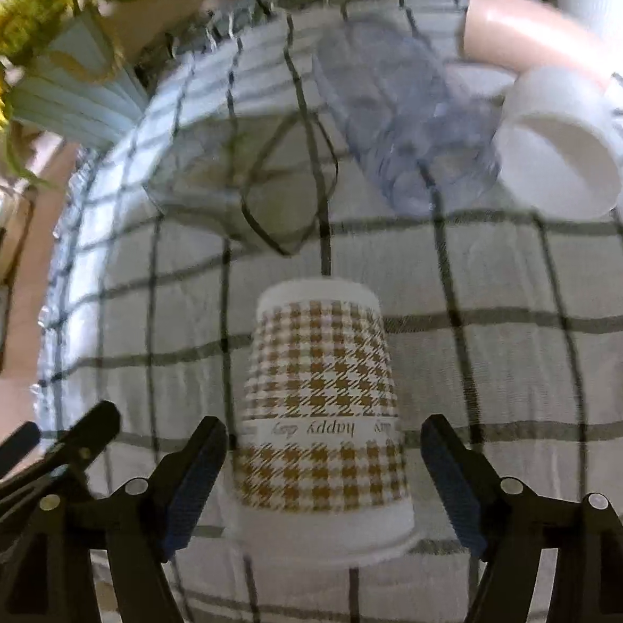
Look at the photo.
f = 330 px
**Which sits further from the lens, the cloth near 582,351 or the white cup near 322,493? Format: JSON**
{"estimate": "cloth"}

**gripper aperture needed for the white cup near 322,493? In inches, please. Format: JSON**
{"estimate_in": 2}

